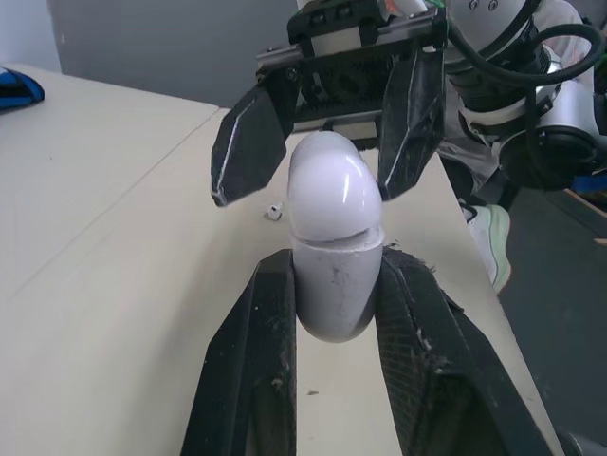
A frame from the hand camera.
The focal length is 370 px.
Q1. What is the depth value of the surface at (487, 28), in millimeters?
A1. 219

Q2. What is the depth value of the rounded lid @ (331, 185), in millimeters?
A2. 76

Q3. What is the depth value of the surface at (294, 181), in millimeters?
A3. 84

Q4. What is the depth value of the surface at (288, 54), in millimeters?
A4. 153

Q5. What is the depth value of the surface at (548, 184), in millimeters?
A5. 278

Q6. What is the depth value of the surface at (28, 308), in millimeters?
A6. 255

